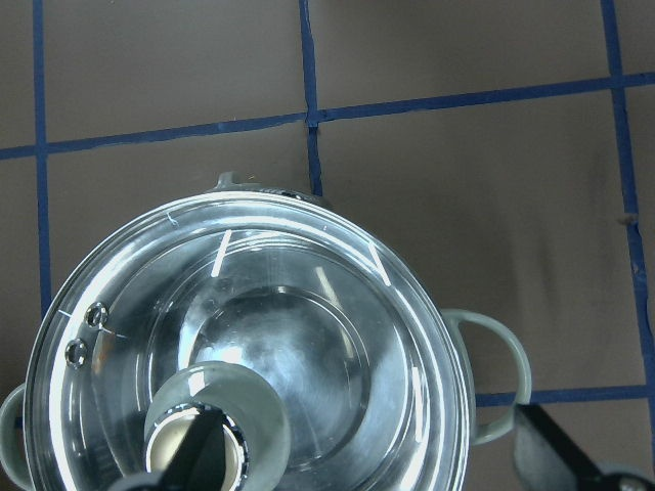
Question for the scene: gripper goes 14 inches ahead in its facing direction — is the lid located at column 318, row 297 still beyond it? no
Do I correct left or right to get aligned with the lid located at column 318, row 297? Left, that's it.
